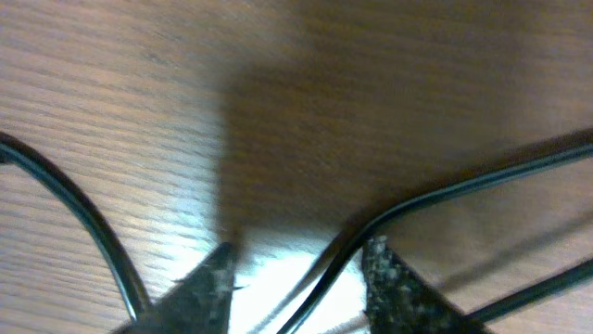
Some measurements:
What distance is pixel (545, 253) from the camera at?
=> Roughly 10 cm
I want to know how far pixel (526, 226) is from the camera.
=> Roughly 9 cm
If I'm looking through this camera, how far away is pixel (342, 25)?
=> Roughly 8 cm
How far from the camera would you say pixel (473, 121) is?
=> Roughly 9 cm
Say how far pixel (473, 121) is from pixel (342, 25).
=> Roughly 5 cm
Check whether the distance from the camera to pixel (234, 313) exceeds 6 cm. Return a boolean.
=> True
